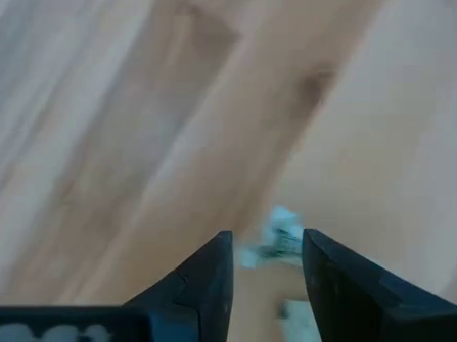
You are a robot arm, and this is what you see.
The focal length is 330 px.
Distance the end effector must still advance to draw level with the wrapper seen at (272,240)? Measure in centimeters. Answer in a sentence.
Along the tool axis, the wrapper seen at (272,240) sits beyond the tool tip by 2.6 cm.
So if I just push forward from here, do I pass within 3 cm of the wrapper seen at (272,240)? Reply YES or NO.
YES
